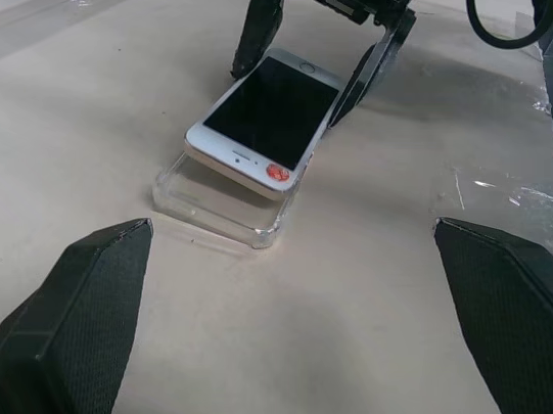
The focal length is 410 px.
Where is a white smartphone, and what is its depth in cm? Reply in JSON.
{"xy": [258, 136], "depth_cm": 20.2}
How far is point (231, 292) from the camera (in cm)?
15.3
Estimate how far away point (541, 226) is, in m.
0.200
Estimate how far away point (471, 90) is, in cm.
30.0
